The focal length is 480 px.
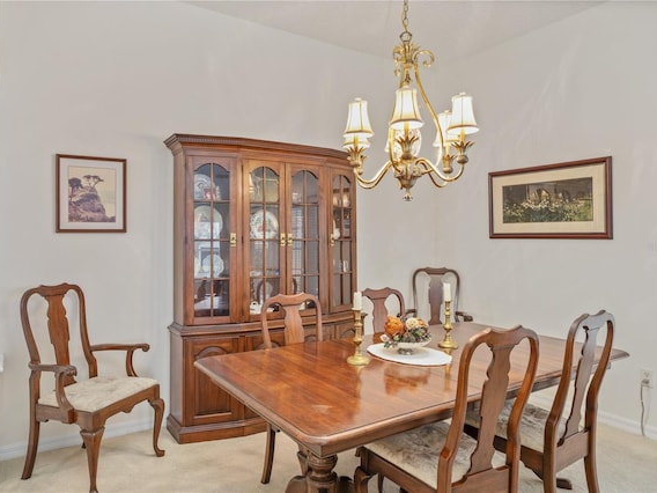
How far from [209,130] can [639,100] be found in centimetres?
315

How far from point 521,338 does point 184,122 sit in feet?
9.40

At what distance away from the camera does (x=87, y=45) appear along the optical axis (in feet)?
10.6

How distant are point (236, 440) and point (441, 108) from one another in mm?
3718

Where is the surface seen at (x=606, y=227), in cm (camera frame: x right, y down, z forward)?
(209, -14, 361)

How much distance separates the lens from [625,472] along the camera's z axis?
284 centimetres

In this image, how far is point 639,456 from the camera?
3.07 metres

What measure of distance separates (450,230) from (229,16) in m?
2.86

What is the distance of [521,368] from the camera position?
7.42ft

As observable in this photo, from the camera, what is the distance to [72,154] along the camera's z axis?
3.15 metres

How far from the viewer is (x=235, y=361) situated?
2.35 metres

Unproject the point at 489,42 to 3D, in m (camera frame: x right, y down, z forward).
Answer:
(1.46, -1.85, 4.33)

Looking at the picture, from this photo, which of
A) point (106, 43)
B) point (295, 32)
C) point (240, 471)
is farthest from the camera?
point (295, 32)

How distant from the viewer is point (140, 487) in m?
2.57

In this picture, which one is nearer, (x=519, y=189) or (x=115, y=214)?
(x=115, y=214)

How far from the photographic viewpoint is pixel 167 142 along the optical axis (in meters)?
3.38

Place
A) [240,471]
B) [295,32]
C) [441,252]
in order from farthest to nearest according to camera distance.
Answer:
[441,252]
[295,32]
[240,471]

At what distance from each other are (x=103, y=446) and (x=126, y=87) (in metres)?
2.46

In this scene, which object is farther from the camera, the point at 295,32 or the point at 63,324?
the point at 295,32

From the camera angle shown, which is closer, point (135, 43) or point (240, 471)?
point (240, 471)

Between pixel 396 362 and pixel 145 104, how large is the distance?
2541mm

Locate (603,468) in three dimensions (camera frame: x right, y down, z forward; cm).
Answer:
(165, 133, 288)

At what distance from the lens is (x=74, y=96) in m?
3.17
